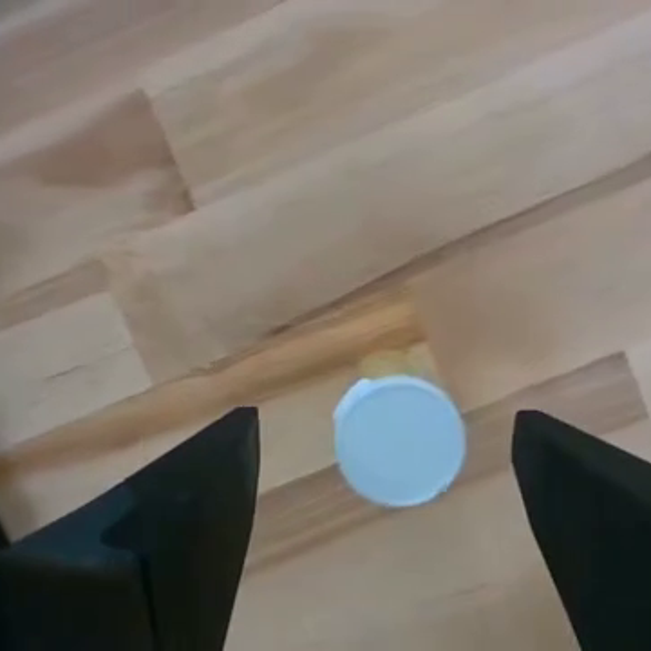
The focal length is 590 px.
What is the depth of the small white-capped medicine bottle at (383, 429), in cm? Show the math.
Physical size ≈ 2.6 cm
Edge pixels: (335, 429), (465, 429)
Apparent size = 465 - 335 = 130 px
Depth = focal length * physical size / apparent size = 590 * 2.6 / 130 = 11.8 cm
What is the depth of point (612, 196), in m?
0.168
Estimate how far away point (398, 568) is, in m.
0.183
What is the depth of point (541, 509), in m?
0.094
